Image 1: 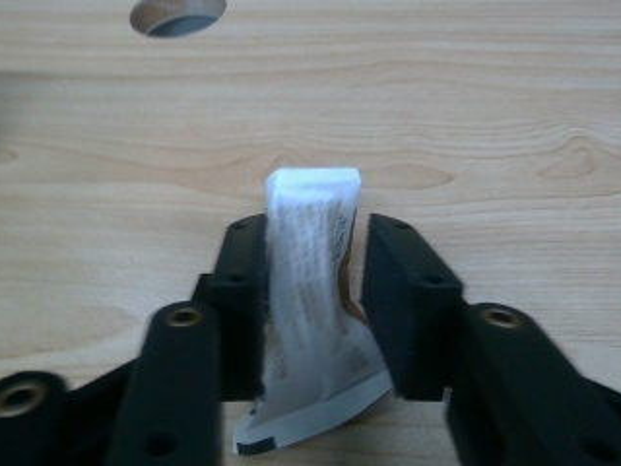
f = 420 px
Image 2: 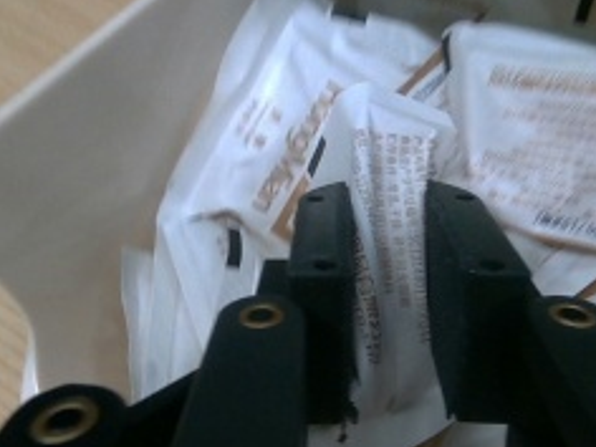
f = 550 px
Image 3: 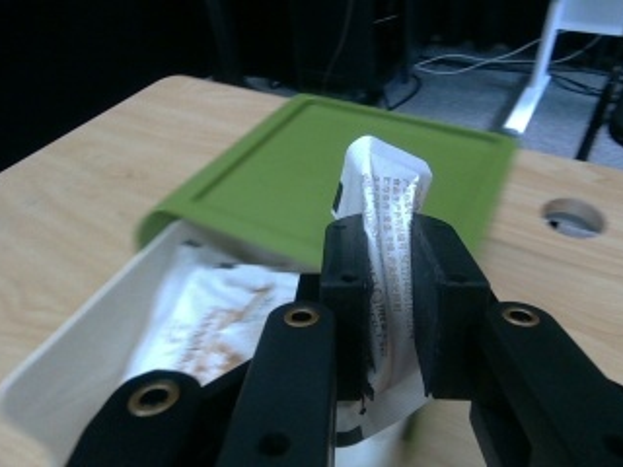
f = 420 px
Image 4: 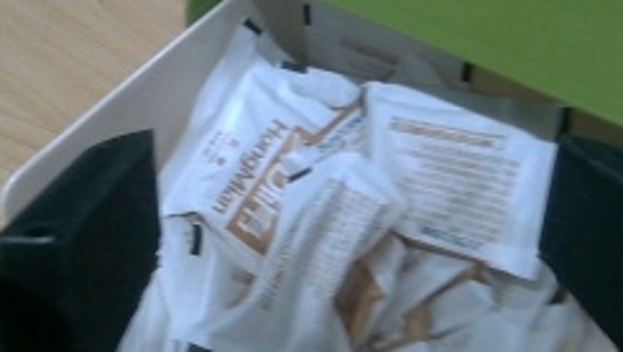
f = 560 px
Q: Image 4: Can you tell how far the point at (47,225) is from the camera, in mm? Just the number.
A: 67
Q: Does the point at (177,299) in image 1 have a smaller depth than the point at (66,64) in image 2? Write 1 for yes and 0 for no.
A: 0
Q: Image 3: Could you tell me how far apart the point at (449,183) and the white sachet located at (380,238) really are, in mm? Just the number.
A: 114
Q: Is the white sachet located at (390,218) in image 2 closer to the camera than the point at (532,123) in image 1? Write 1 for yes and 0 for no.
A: 1
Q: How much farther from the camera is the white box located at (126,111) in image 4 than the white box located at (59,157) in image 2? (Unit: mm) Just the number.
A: 50
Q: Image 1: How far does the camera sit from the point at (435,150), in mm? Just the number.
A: 154
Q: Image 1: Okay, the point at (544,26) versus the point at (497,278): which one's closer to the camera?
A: point at (497,278)
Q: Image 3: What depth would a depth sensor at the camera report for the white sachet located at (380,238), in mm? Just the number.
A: 98
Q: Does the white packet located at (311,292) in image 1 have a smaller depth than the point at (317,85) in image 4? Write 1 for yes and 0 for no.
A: 1
